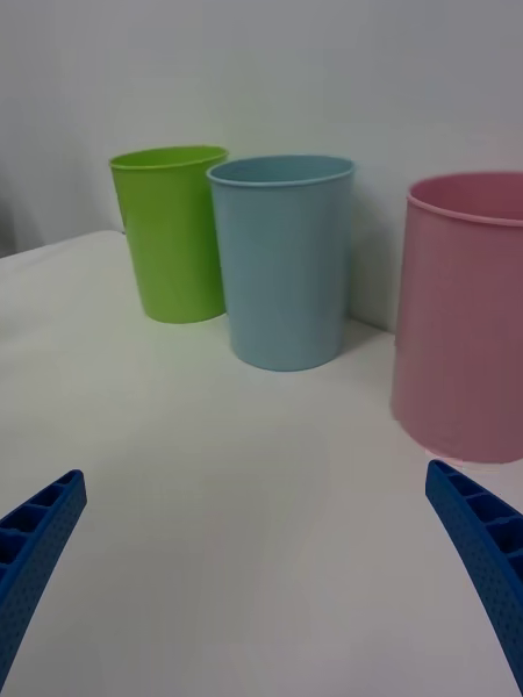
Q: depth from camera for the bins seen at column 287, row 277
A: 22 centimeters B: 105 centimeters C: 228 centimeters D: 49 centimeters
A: D: 49 centimeters
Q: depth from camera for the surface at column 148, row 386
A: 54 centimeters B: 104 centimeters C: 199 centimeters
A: A: 54 centimeters
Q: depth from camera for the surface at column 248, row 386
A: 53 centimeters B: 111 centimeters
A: A: 53 centimeters
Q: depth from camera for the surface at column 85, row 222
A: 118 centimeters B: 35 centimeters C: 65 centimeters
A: A: 118 centimeters
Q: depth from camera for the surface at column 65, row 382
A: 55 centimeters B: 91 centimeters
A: A: 55 centimeters
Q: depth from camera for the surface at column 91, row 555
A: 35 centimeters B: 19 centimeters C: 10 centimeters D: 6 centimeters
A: A: 35 centimeters
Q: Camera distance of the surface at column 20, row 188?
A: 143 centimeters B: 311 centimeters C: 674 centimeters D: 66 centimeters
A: A: 143 centimeters
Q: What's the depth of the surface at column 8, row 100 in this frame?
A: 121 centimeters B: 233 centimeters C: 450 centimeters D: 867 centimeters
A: A: 121 centimeters
